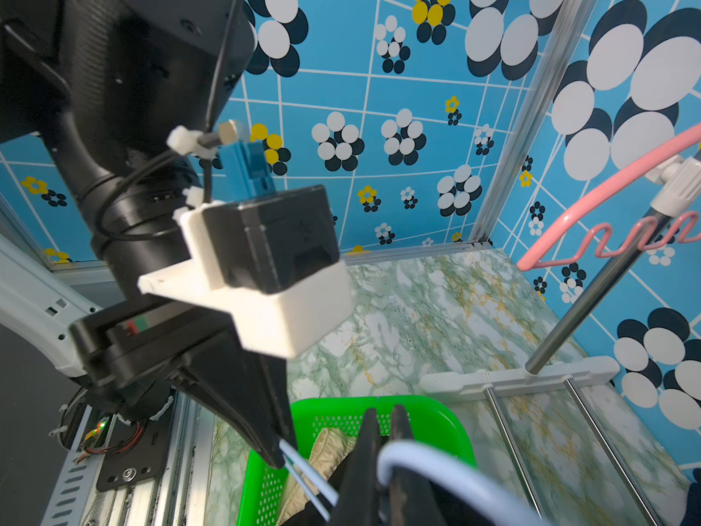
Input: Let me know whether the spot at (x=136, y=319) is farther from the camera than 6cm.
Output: yes
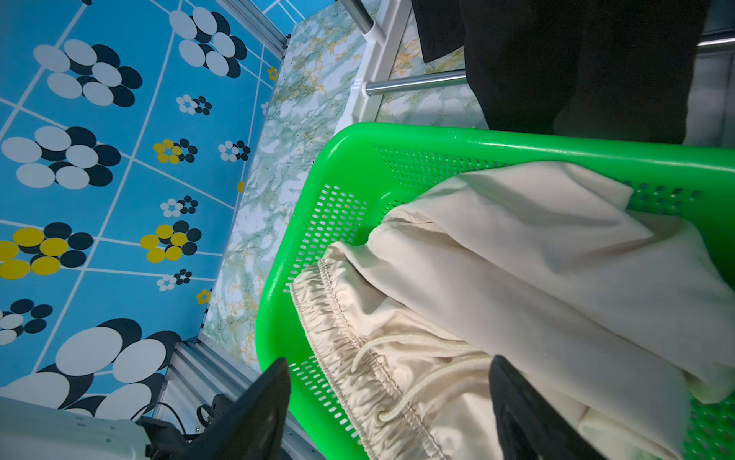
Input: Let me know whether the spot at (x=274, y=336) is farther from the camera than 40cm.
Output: no
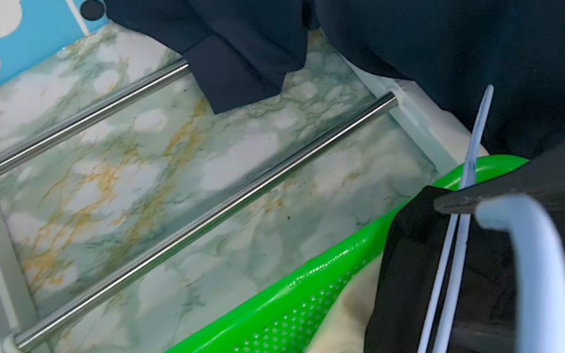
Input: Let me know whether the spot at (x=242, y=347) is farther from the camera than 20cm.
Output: yes
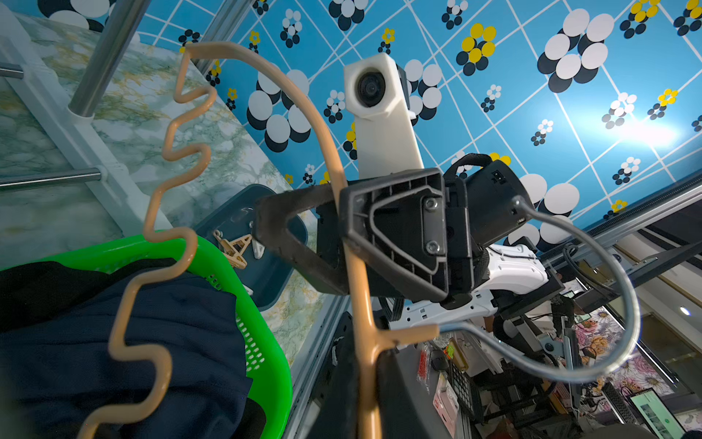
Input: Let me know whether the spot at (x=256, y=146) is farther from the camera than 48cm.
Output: yes
